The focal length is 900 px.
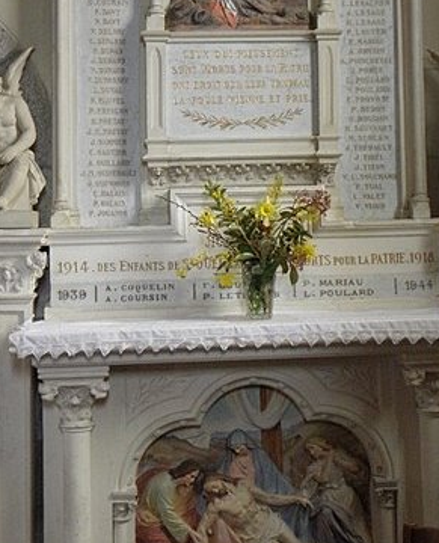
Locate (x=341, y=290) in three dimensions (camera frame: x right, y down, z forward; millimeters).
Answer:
(515, 76, 3817)

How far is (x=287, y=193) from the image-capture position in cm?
378

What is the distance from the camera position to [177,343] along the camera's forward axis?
132 inches

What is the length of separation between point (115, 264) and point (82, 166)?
1.51ft

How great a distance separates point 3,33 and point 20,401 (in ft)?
5.16

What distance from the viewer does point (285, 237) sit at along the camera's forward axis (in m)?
3.48

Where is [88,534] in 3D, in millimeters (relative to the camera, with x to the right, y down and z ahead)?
(-497, 989, 3513)

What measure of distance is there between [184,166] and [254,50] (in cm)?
60

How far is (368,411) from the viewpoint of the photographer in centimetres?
377

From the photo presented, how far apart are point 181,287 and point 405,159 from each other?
1115 millimetres

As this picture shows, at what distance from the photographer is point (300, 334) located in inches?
133

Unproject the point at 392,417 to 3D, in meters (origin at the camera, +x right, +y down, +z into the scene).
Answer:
(0.71, 0.59, 3.78)

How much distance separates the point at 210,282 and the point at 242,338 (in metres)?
0.47

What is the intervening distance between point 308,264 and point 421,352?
1.95 ft

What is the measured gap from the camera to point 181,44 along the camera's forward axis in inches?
148

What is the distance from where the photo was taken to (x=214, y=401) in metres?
3.72

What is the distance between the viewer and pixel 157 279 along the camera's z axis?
373cm

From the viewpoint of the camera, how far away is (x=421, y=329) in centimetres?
342
